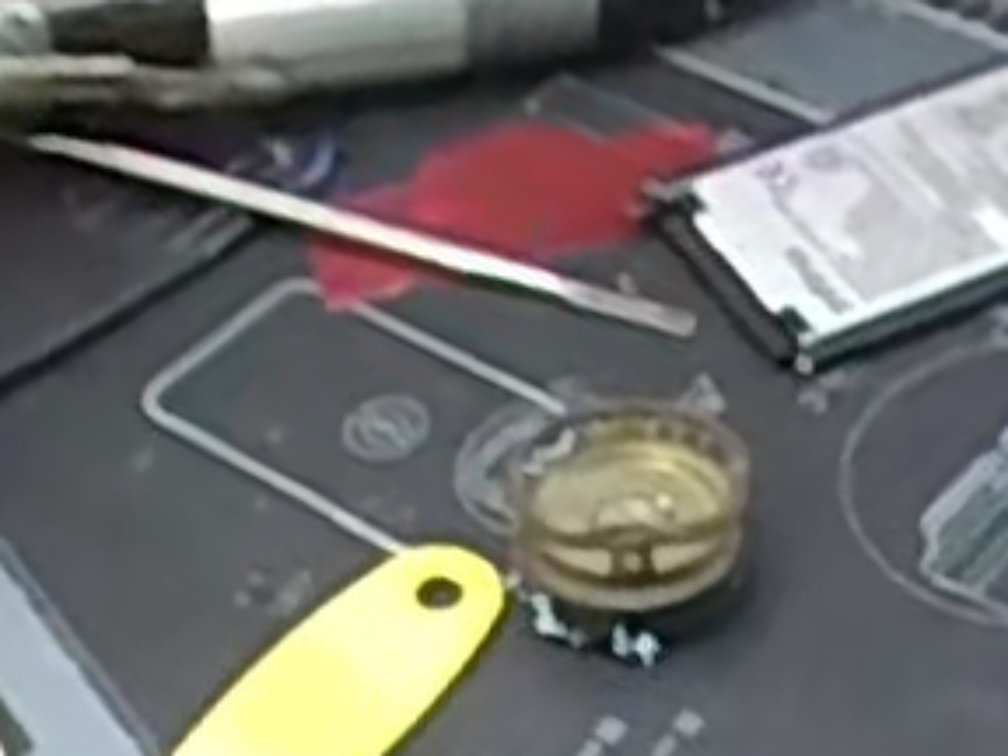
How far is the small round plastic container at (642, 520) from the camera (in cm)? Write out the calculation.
Edge pixels: (631, 403), (633, 666)
Physical size ≈ 4.4 cm
Size in pixels = √((633 − 631)² + (666 − 403)²) = 263 px
Focal length ≈ 2470 px
Distance = focal length × physical size ÷ size in pixels = 2470 × 4.4 ÷ 263 = 41.3 cm
